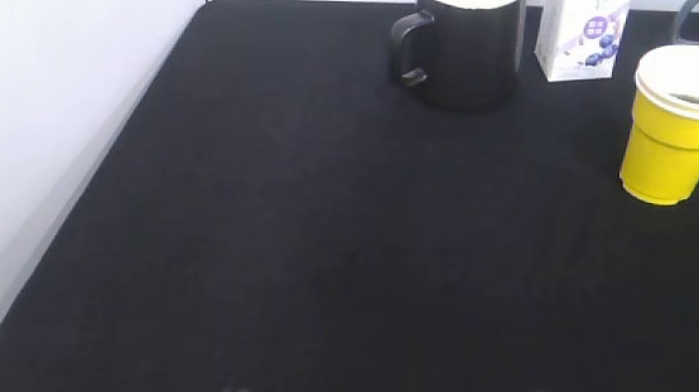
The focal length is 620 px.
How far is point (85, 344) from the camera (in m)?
0.350
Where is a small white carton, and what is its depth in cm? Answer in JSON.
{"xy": [582, 33], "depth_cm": 50.2}
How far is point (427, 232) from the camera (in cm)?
40.8
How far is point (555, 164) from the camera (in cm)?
45.4
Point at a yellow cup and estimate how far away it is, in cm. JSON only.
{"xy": [684, 125], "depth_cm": 37.1}
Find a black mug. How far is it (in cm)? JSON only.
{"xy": [468, 48], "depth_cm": 46.8}
